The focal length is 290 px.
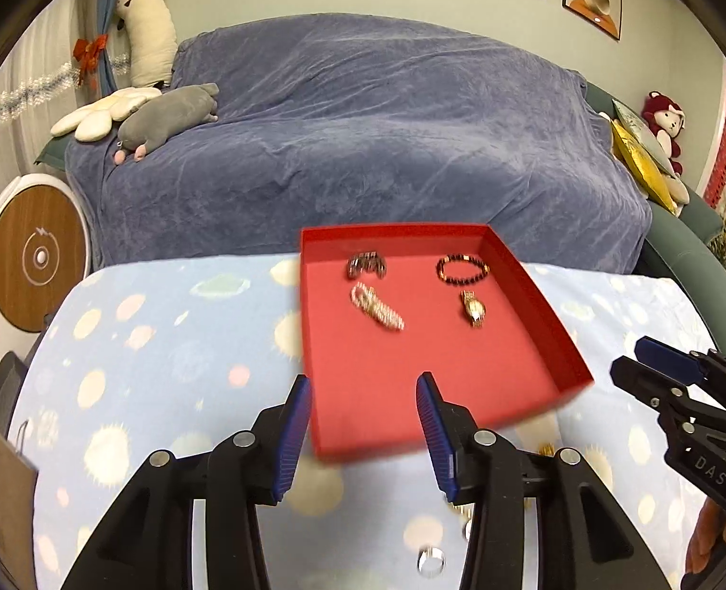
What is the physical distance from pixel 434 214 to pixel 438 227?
458 mm

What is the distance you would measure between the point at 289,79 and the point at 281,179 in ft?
1.883

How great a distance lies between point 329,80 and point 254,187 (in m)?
0.559

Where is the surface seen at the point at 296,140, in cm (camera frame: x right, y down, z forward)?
(-18.7, -43.5, 73.5)

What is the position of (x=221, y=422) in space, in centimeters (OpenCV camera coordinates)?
(-11.7, 10.4, 20.8)

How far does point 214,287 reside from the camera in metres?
0.317

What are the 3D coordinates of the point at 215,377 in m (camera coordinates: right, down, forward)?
(-0.134, 0.074, 0.237)

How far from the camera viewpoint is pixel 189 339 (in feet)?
0.862

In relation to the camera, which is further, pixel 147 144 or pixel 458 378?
pixel 147 144

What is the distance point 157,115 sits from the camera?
67.6cm

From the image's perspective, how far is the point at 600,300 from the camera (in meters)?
0.345

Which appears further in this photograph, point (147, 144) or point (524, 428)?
point (147, 144)

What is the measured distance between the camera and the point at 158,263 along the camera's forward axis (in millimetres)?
347

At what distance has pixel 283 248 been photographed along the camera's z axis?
0.832 m

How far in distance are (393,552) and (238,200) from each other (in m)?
0.825

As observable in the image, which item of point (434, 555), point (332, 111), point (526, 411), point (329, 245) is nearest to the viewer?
point (434, 555)

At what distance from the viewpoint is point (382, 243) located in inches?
13.86

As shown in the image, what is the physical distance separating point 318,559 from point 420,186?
30.87 inches

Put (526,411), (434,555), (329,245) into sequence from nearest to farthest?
(434,555) < (526,411) < (329,245)

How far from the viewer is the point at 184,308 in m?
0.292

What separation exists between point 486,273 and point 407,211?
0.464m

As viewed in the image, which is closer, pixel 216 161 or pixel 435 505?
pixel 435 505

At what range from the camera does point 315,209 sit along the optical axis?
768 mm
